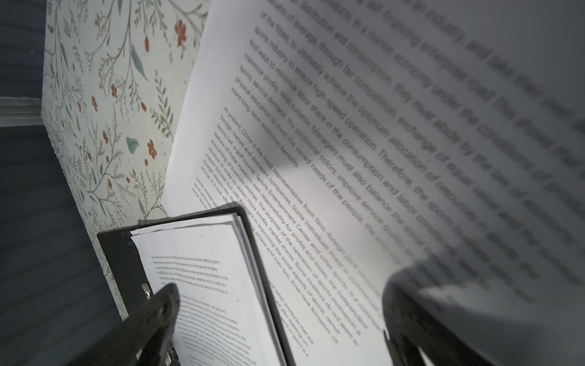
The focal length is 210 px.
Depth to the spot at pixel (336, 250), please. A rough figure will do. Tell me briefly. Answer: About 4 inches from the camera.
Depth to the spot at pixel (157, 48), please. A rough figure will do. Tell me briefly. Answer: About 6 inches from the camera.
Depth to the spot at pixel (82, 130), please. A rough figure will do. Tell me briefly. Answer: About 13 inches from the camera.
Depth to the spot at pixel (387, 78), please. A rough figure will do. Tell me briefly. Answer: About 3 inches from the camera.
